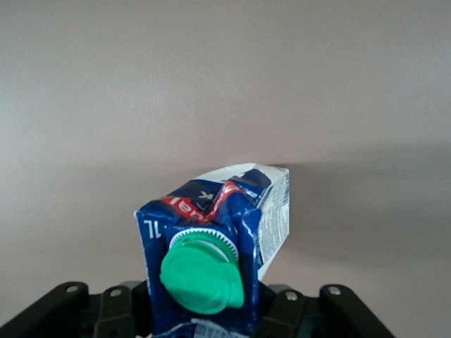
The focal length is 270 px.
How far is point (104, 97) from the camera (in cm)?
31.4
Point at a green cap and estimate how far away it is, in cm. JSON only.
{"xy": [201, 277], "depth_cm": 11.0}
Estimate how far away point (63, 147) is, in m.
0.338
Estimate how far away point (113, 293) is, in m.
0.113
